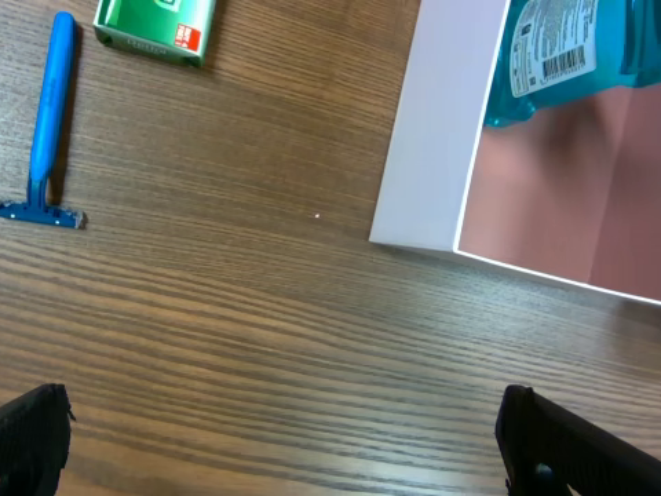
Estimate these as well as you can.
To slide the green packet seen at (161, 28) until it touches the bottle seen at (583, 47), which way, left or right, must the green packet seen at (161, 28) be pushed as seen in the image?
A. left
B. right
B.
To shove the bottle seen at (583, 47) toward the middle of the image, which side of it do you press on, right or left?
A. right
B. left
A.
